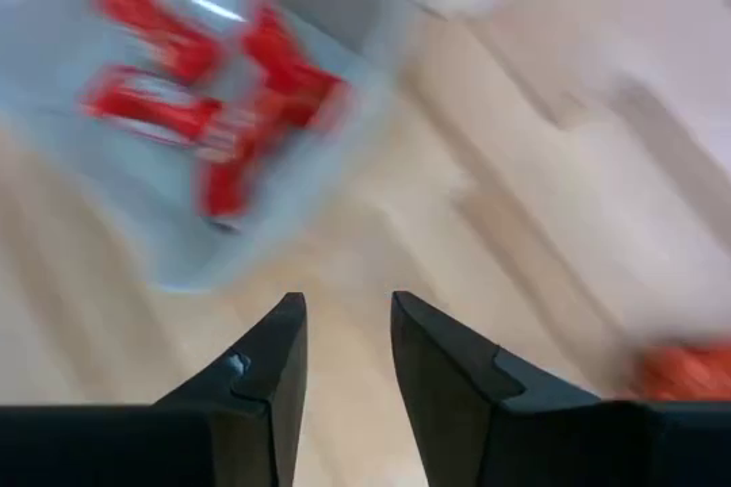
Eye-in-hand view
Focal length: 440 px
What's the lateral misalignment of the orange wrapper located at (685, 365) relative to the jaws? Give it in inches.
right 5.4
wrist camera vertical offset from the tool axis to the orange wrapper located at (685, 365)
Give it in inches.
down 2.1
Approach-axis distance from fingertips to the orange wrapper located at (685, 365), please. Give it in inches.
2.0
